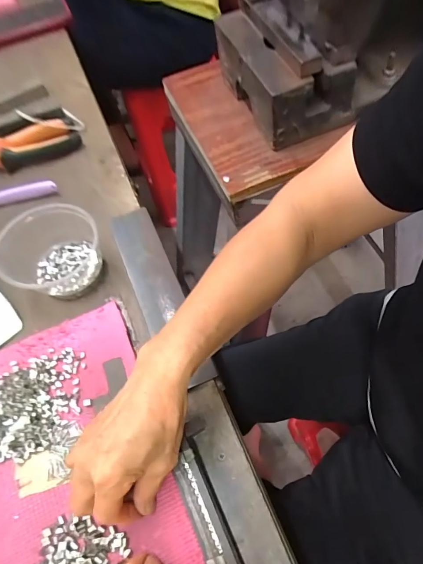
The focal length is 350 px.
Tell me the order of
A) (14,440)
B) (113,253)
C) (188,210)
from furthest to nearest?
(188,210), (113,253), (14,440)

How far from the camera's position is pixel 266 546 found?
0.248m

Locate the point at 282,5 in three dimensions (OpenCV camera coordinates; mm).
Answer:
(108, -357, 558)

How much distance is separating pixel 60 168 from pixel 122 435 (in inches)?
16.67

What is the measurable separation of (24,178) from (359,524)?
63.3 centimetres

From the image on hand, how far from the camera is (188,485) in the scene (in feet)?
0.868

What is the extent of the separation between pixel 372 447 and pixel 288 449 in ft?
1.842

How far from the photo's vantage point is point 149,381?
25.7 cm

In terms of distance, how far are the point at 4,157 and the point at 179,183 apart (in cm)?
38.7

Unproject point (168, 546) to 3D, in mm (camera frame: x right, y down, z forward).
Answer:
(-37, 223, 255)

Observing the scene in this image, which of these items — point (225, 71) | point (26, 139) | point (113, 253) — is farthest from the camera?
point (225, 71)

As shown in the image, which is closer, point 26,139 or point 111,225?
point 111,225

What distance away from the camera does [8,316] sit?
43.0 cm

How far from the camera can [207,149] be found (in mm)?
598

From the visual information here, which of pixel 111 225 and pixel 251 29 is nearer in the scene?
pixel 111 225

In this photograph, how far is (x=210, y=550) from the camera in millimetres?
232

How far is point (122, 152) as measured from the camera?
137.2 centimetres

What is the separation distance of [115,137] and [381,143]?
1.193 m

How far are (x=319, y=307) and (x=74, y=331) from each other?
90.4 centimetres

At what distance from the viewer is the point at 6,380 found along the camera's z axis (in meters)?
0.369

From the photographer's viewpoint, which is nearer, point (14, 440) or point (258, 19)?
point (14, 440)

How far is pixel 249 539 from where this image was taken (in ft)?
0.835

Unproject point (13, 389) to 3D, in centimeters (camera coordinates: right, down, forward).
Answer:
(-18.6, 11.2, 35.5)
